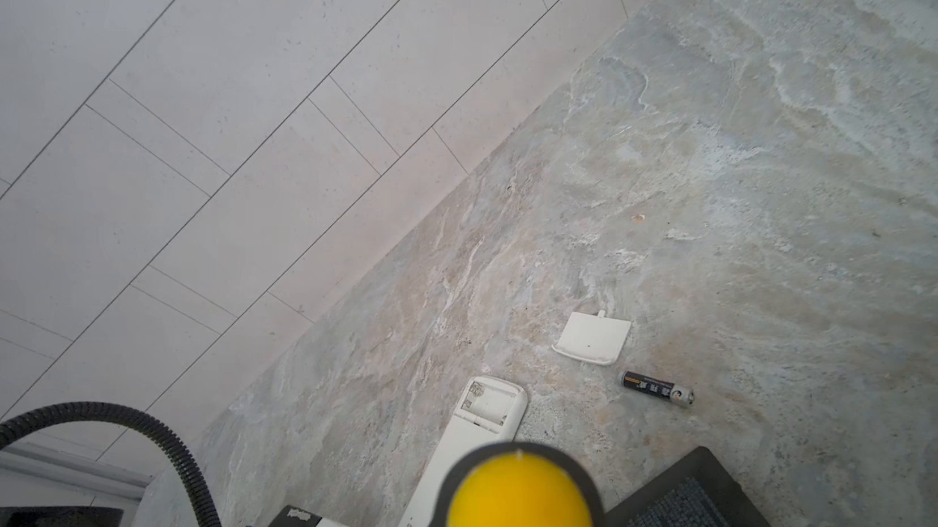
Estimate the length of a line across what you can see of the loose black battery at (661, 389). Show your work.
Real size ≈ 4.0 cm
Endpoints: (622, 377), (693, 399)
Size in pixels = sqrt((693 - 622)^2 + (399 - 377)^2) = 74 px
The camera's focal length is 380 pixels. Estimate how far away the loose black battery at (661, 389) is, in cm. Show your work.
Depth = focal length * real size / size in pixels = 380 * 4.0 / 74 = 20.5 cm
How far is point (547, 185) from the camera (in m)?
0.414
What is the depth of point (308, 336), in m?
0.570
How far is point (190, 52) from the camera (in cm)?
42.0
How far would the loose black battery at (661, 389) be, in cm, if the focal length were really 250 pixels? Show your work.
Depth = focal length * real size / size in pixels = 250 * 4.0 / 74 = 13.5 cm
